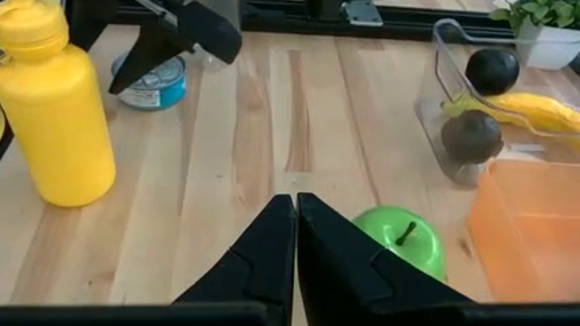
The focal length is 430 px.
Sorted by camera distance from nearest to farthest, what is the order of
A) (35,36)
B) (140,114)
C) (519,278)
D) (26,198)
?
(35,36)
(519,278)
(26,198)
(140,114)

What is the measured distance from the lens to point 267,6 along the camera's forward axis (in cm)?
66.4

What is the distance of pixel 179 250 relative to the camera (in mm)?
369

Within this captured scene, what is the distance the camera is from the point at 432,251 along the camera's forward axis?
31.7 cm

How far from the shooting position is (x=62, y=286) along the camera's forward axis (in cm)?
33.3

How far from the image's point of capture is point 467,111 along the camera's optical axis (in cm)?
45.7

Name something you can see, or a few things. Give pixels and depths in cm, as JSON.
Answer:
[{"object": "green apple", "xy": [401, 238], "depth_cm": 32.3}, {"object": "small tin", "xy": [157, 83], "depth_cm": 47.4}, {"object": "yellow bottle", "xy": [55, 107], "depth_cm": 31.2}]

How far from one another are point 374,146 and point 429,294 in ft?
1.427

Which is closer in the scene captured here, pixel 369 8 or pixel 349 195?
pixel 349 195

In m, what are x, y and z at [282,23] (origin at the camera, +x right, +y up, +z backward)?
(-0.012, 0.206, -0.635)

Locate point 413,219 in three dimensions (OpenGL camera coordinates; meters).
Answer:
(0.091, -0.042, -0.331)

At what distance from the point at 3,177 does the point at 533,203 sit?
508 mm

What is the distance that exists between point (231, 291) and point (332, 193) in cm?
37.7

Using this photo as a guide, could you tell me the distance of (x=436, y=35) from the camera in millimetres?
471

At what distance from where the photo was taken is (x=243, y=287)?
6.3cm

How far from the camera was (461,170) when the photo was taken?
462mm

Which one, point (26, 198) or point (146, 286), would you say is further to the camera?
point (26, 198)

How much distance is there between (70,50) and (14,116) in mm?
68
